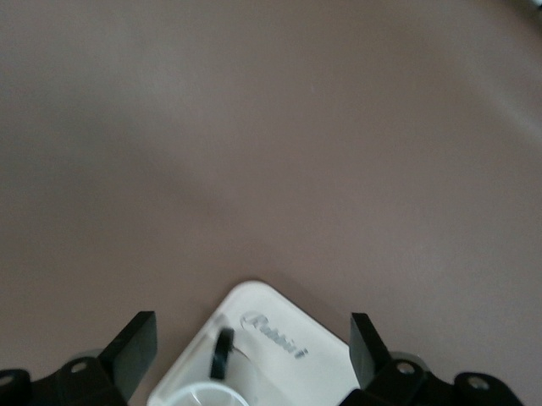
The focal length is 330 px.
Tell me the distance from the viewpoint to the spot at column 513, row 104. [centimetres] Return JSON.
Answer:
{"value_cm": 37.7}
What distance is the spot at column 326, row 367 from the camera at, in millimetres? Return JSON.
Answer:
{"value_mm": 388}
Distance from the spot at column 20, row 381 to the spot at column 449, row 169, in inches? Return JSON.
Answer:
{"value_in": 16.1}
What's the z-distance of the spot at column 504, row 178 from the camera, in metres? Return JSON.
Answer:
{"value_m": 0.380}
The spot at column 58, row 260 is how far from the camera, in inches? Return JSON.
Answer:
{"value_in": 15.3}
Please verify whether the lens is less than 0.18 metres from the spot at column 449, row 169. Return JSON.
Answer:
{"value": false}
